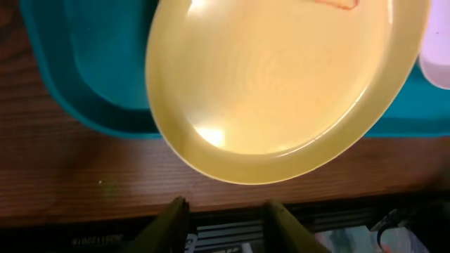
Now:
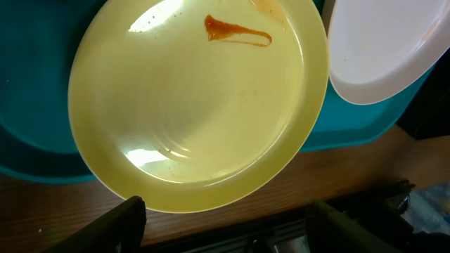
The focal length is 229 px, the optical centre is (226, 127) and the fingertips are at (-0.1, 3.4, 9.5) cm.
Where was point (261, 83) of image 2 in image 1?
[336, 53]
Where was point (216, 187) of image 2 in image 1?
[269, 163]
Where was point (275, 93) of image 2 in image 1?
[350, 65]
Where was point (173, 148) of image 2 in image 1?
[234, 117]
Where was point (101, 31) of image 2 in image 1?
out of view
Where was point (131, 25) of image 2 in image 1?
out of view
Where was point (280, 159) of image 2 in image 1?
[342, 141]
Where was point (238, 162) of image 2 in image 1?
[295, 139]
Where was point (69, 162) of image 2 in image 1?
[133, 119]
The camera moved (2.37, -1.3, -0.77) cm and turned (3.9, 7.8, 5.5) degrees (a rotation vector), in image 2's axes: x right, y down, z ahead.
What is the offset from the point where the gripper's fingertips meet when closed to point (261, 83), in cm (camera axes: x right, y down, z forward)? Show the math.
In image 1: (336, 53)
Lens distortion: small
With the camera's turn undone = (336, 53) rotated by (-3.9, -7.8, -5.5) degrees = (292, 65)
Shift in x = 292 - 261 = 31 px
Pixels from centre = 292 - 226 = 66 px
Depth = (focal length * move right - pixels from centre * move ahead) / shift = (229 * 2.37 - 66 * (-0.77)) / 31 = (542.73 - (-50.82)) / 31 = 593.55 / 31 = 19.1 cm
Right of the camera = (x - centre x) * depth / focal length = (261 - 226) * 19.1 / 229 = 2.9 cm
Down from the camera = (y - centre y) * depth / focal length = (83 - 127) * 19.1 / 229 = -3.7 cm
Offset = (right, down, depth) - fingertips = (2.9, -3.7, 19.1) - (-0.1, 3.4, 9.5) = (3.0, -7.1, 9.6) cm
Between the fingers? no
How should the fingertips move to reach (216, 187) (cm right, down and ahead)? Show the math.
In image 1: (269, 163)
Lens distortion: small
With the camera's turn undone = (269, 163) rotated by (-3.9, -7.8, -5.5) degrees = (242, 176)
Shift in x = 242 - 216 = 26 px
Pixels from centre = 242 - 226 = 16 px
Depth = (focal length * move right - pixels from centre * move ahead) / shift = (229 * 2.37 - 16 * (-0.77)) / 26 = (542.73 - (-12.32)) / 26 = 555.05 / 26 = 21.3 cm
Right of the camera = (x - centre x) * depth / focal length = (216 - 226) * 21.3 / 229 = -0.9 cm
Down from the camera = (y - centre y) * depth / focal length = (187 - 127) * 21.3 / 229 = 5.6 cm
Offset = (right, down, depth) - fingertips = (-0.9, 5.6, 21.3) - (-0.1, 3.4, 9.5) = (-0.8, 2.2, 11.8) cm
Between the fingers? no
